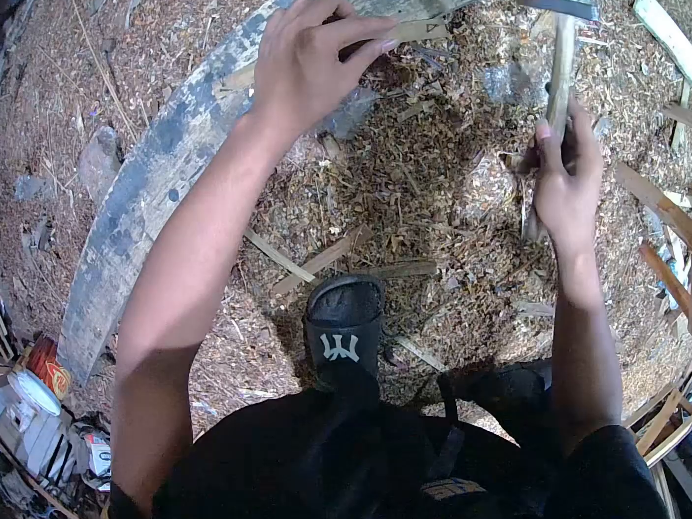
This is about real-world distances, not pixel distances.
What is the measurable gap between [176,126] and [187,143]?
0.02 metres

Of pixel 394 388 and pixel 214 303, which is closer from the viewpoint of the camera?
pixel 214 303

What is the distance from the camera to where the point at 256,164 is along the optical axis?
0.753ft

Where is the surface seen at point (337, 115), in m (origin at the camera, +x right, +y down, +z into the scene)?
(-0.015, -0.170, 0.331)

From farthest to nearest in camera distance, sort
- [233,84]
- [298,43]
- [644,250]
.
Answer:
[644,250] > [233,84] > [298,43]

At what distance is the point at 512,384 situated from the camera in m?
0.46

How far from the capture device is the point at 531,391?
43.4 centimetres

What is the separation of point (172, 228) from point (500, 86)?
388mm

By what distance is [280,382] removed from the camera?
0.55 meters

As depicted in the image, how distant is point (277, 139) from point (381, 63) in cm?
17.2

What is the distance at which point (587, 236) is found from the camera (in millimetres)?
207

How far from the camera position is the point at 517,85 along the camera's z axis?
11.59 inches

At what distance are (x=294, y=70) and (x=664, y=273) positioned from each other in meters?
0.65

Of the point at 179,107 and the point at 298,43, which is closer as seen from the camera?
the point at 298,43

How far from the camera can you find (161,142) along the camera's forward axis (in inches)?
10.87

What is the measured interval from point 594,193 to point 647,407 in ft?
4.51

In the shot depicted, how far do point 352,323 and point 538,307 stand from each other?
0.31 metres

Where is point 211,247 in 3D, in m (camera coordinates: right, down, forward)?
(-0.107, -0.010, 0.222)

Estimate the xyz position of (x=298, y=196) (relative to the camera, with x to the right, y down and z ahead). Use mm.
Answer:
(-61, -80, 378)

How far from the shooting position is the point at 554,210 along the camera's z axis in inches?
8.48

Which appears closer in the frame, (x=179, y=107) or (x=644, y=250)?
(x=179, y=107)

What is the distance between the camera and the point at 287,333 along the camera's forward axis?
1.604 ft

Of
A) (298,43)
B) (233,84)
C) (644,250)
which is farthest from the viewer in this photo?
(644,250)
